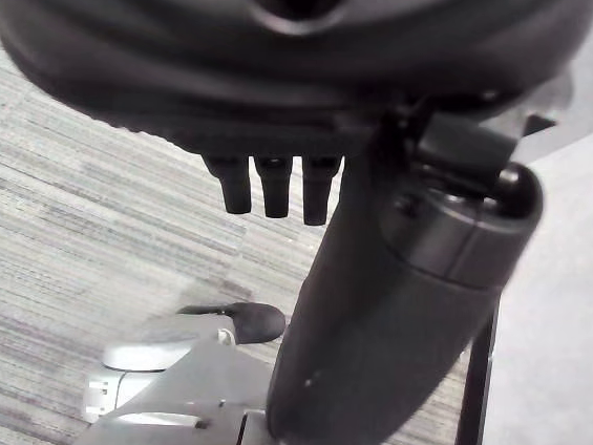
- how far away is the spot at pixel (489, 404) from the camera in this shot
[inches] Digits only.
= 24.0
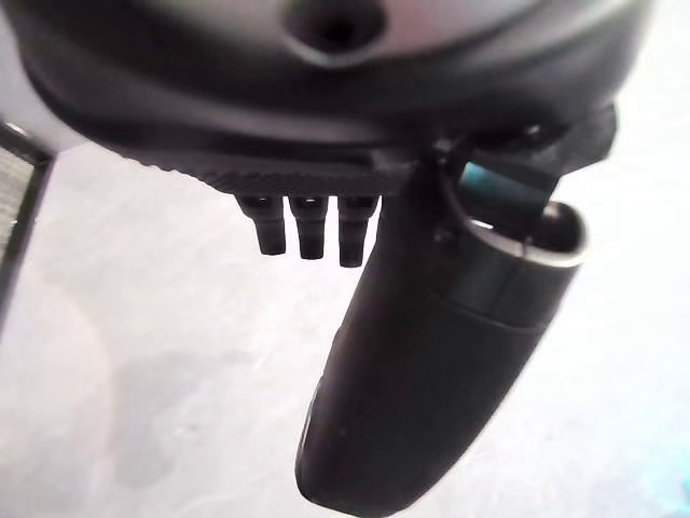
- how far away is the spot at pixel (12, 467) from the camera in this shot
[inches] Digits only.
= 18.3
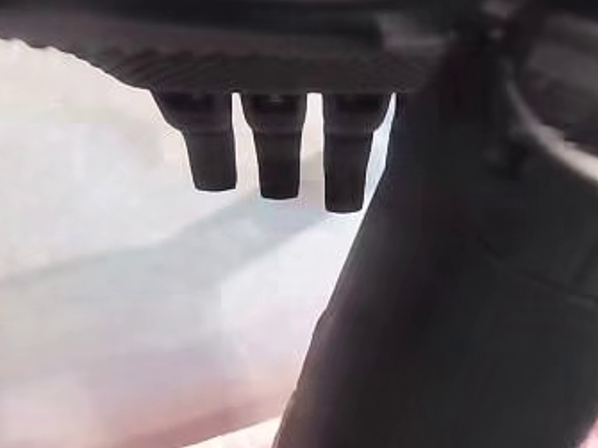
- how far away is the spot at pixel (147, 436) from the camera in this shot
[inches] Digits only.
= 9.1
